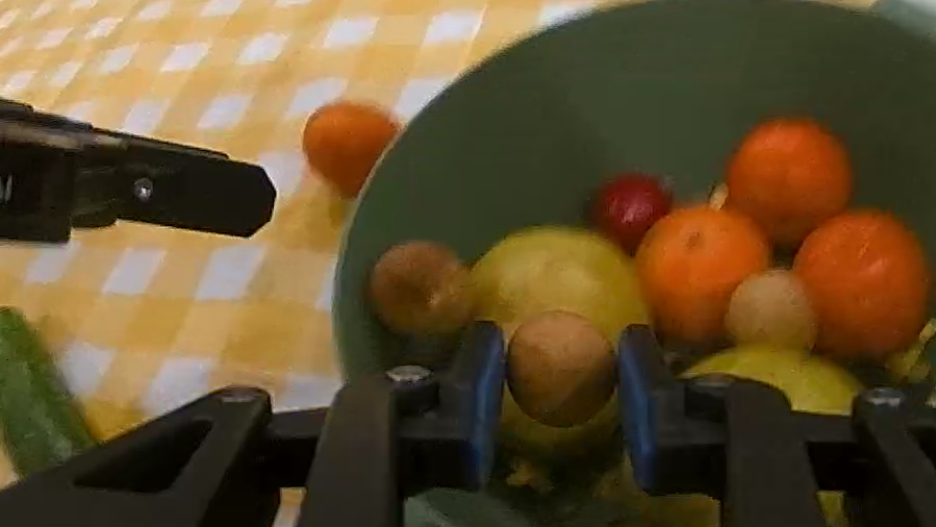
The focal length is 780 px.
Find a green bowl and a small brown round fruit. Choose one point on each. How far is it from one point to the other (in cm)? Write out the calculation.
Green bowl: pixel (658, 83), depth ≈ 27.4 cm
Small brown round fruit: pixel (560, 360), depth ≈ 14.1 cm
Difference in the image plane ≈ 7.2 cm
Depth difference = 27.4 - 14.1 = 13.3 cm
Straight-line distance = √(difference in the image plane² + depth difference²) = √(7.2² + 13.3²) = 15.1 cm
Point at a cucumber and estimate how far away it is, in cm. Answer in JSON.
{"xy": [40, 422], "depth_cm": 22.9}
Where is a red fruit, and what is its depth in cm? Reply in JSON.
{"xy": [629, 205], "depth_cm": 26.7}
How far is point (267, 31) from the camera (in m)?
0.463
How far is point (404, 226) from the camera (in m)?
0.227
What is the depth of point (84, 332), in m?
0.306
